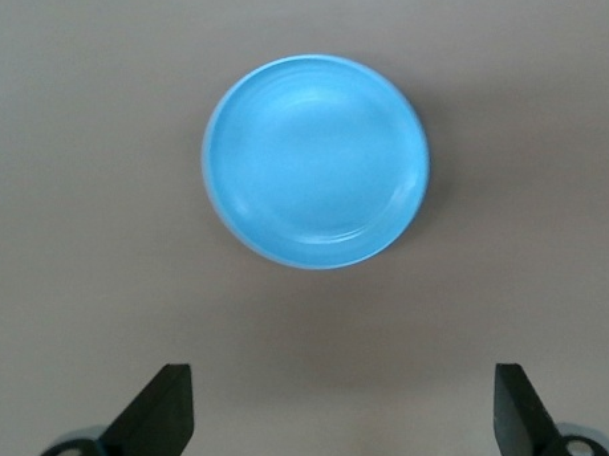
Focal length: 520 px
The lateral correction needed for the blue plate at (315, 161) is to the left.
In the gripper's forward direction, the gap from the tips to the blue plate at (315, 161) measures 12.4 in.
